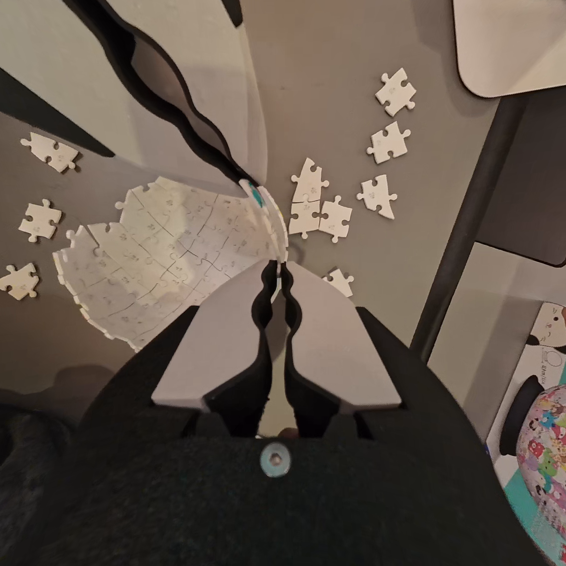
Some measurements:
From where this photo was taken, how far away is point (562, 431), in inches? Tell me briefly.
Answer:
From where the picture was taken, point (562, 431) is about 8.2 inches away.
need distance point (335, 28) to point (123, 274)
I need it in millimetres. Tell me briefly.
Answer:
A string stretched from point (335, 28) to point (123, 274) would measure 268 millimetres.
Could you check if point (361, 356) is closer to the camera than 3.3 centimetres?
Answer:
nope
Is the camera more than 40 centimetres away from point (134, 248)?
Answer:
nope
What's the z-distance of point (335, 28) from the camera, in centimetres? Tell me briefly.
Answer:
Point (335, 28) has a depth from the camera of 21.9 centimetres.
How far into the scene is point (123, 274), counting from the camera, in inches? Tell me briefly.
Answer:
Point (123, 274) sits 7.1 inches from the camera.
